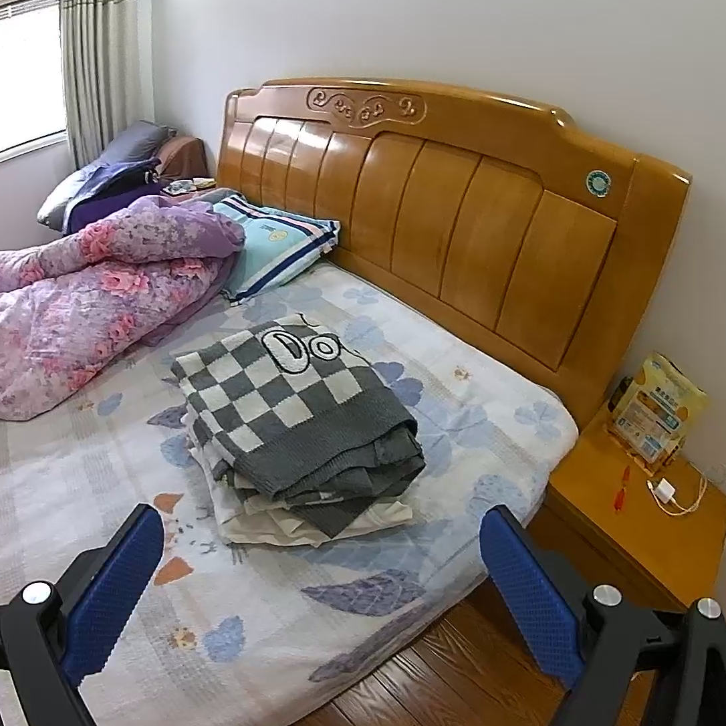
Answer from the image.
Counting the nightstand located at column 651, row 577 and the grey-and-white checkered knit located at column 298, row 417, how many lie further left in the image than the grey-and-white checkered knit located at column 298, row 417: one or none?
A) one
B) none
B)
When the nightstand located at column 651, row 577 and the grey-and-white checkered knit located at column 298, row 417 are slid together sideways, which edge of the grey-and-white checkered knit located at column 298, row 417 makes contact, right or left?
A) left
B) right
B)
